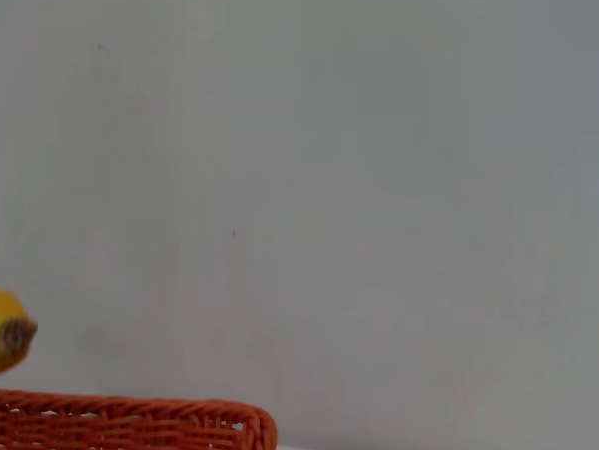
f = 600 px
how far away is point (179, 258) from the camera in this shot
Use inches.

It's about 18.0 inches away.

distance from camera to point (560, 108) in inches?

About 14.9 inches from the camera.

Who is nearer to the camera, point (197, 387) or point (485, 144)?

Point (485, 144) is closer.

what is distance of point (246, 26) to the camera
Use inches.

Depth: 16.7 inches.

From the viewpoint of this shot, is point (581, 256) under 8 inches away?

no

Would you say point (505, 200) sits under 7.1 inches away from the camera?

no

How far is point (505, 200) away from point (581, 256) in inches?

Straight line: 2.3 inches.

